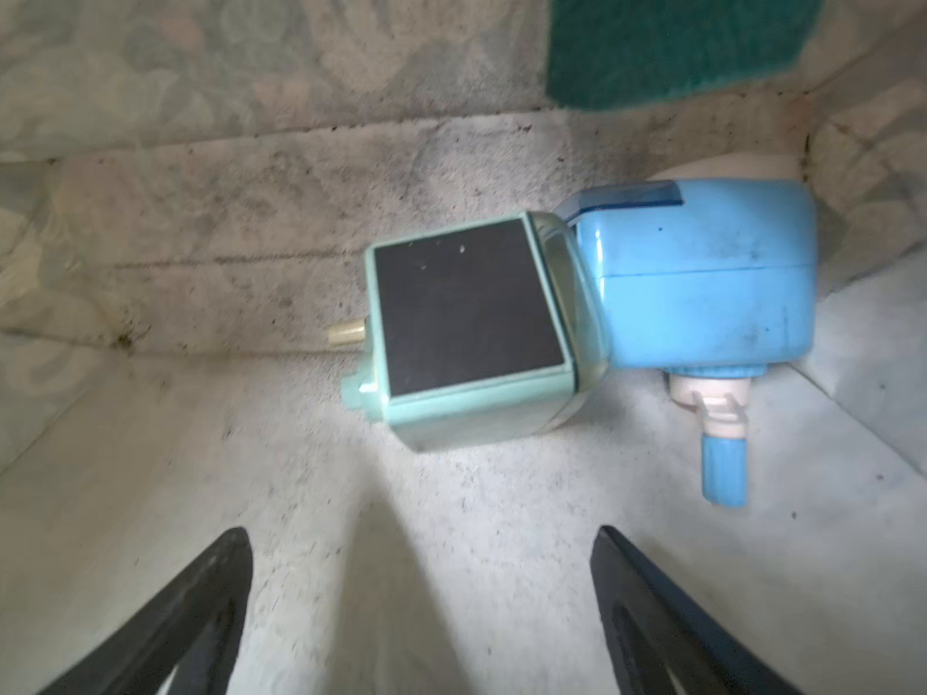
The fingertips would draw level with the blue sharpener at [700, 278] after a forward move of 47mm.
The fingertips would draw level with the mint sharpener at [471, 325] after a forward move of 28mm.
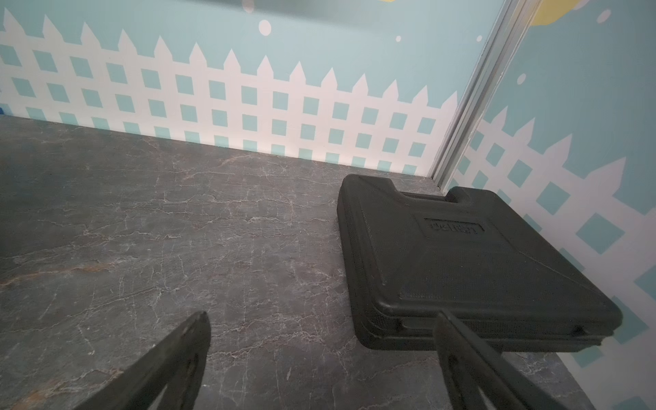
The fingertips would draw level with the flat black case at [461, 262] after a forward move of 105mm.
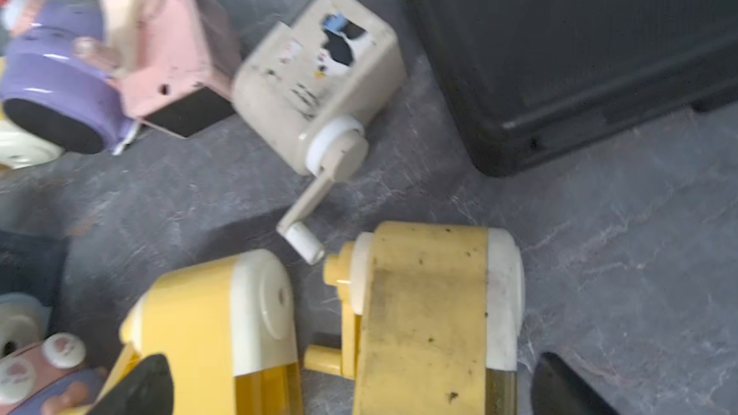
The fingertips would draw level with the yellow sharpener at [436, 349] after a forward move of 52mm.
